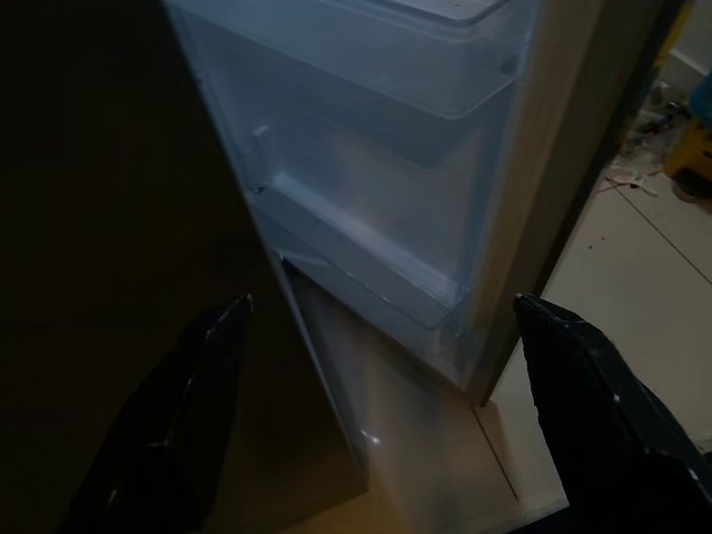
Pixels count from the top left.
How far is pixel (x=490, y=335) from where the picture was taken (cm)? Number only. 54.8
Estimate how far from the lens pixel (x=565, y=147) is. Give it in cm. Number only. 29.8
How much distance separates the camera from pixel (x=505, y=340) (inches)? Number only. 21.3
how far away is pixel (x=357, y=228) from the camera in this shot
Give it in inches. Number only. 24.7
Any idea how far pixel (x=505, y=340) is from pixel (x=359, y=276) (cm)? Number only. 19.0
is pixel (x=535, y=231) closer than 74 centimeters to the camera Yes.
